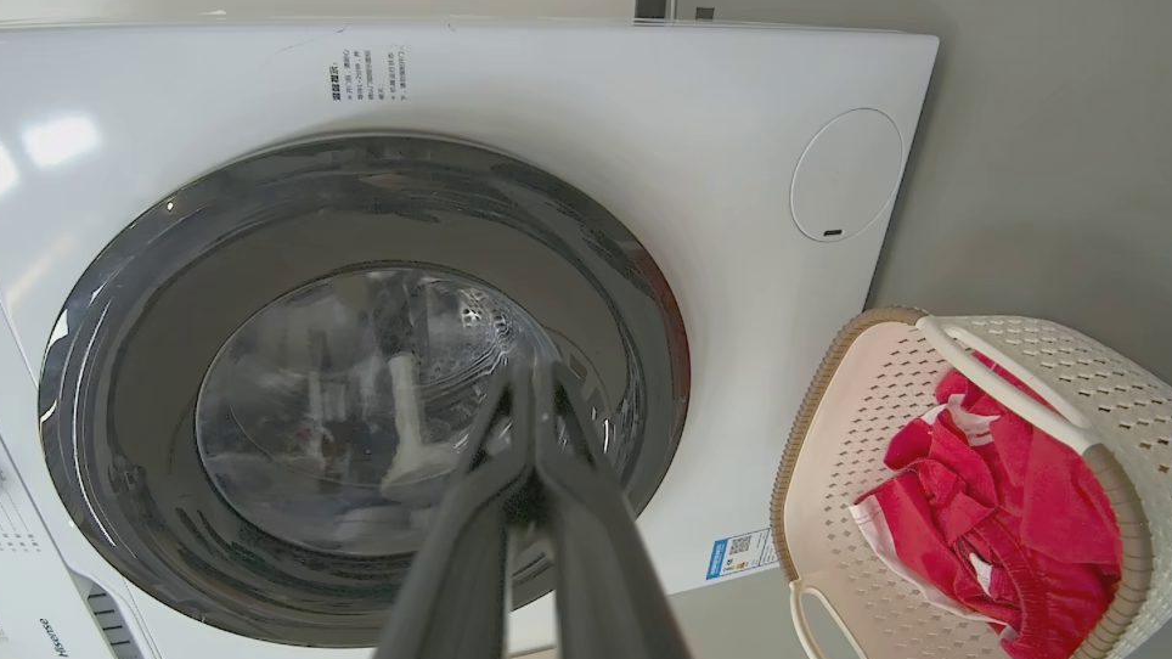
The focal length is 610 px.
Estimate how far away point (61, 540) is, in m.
0.481
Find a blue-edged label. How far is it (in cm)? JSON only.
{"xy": [741, 553], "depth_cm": 71.6}
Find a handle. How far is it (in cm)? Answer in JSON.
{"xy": [1076, 438], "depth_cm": 28.4}
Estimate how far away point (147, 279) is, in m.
0.368
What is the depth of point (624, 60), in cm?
40.5
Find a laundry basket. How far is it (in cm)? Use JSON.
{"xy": [1162, 456], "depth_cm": 29.0}
